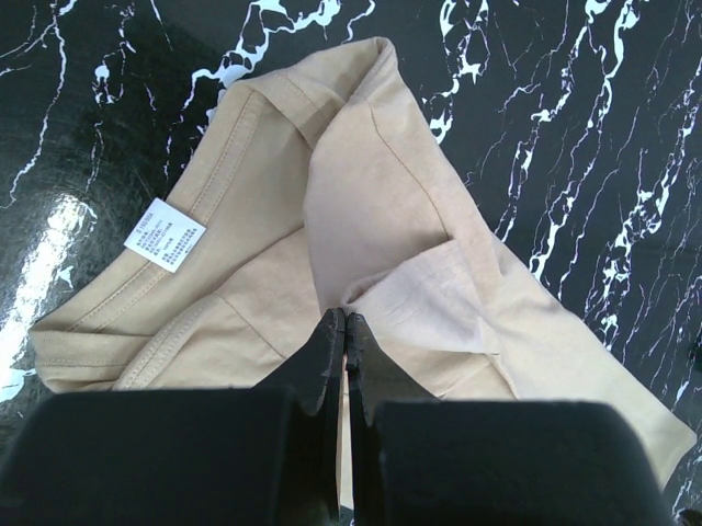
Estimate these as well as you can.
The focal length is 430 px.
Hey, how wide's the white care label @ (x=165, y=236)?
[A] 3.1 cm
[B] 11.8 cm
[C] 6.0 cm
[D] 23.0 cm
A

Say the depth of the white care label @ (x=165, y=236).
[A] 23.4 cm
[B] 12.0 cm
[C] 6.1 cm
[D] 45.9 cm
A

How far away does the cloth @ (x=396, y=229) sit from the point where this was shot?
[A] 24.8 cm
[B] 12.1 cm
A

